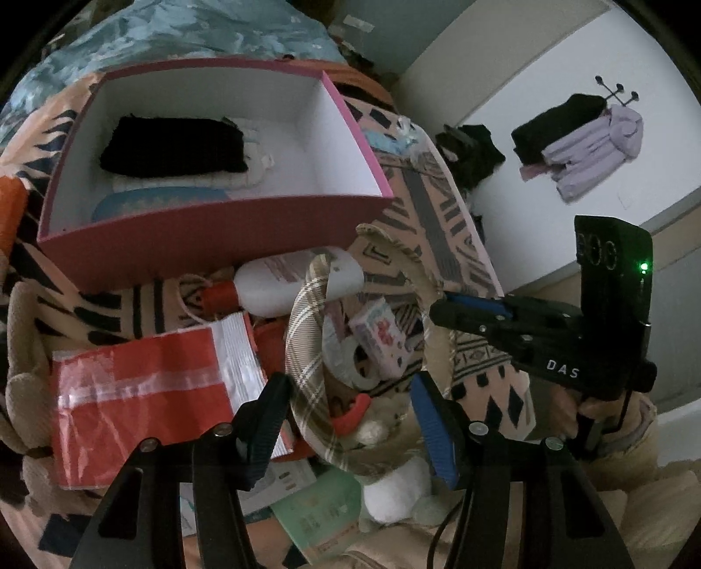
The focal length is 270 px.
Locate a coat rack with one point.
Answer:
(618, 90)

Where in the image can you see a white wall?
(547, 65)

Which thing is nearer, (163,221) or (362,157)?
(163,221)

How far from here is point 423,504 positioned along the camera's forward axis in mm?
159

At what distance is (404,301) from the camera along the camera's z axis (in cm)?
30.8

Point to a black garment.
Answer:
(557, 124)

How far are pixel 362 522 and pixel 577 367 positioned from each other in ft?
0.635

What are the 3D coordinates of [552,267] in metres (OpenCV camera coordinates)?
(1.010, -0.212, 1.081)

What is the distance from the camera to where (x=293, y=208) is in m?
0.178

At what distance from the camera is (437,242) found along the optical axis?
0.392m

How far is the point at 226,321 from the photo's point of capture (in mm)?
169

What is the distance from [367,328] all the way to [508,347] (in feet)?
0.438

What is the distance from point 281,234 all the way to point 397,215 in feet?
0.685

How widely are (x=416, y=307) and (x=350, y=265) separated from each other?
4.97 inches

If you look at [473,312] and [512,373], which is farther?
[512,373]

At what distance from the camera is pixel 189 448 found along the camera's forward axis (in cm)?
6.3

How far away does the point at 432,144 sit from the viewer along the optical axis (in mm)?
547

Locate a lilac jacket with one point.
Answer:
(596, 153)

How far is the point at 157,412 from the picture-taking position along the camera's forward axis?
0.116m

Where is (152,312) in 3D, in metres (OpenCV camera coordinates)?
(-0.165, 0.003, 0.180)
